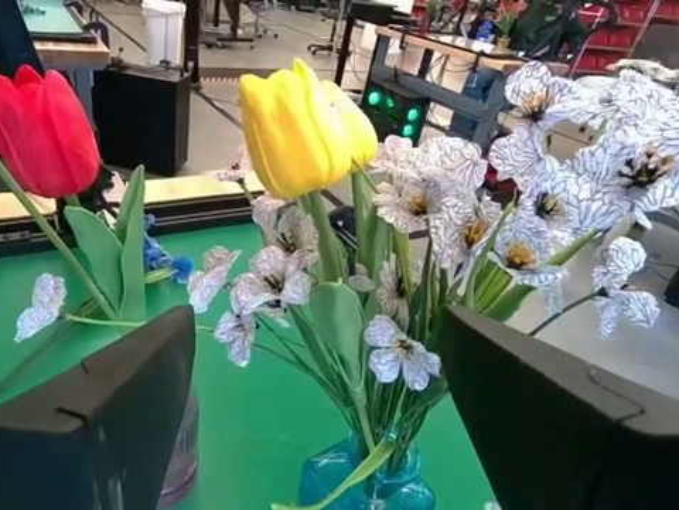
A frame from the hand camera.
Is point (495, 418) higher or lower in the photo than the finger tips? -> lower
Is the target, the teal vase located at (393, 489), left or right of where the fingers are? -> right
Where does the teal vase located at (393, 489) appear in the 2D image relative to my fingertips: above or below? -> below
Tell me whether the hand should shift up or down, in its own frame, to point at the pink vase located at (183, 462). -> down
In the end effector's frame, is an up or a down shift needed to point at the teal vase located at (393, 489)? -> down
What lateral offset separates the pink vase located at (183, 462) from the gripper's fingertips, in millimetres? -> left 78
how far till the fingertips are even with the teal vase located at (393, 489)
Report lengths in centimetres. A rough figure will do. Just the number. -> 12
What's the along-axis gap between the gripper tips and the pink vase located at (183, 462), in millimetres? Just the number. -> 166
